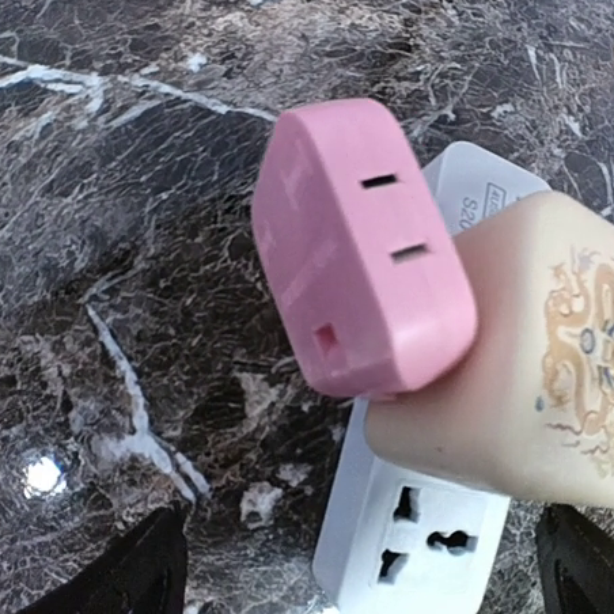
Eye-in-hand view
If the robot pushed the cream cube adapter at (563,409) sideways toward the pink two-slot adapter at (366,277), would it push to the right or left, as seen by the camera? Left
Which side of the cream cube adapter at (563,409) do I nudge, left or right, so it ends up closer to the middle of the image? Right
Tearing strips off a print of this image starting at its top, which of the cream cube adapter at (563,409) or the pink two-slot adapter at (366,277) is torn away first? The pink two-slot adapter
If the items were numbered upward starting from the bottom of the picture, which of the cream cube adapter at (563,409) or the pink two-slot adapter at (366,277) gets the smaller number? The cream cube adapter
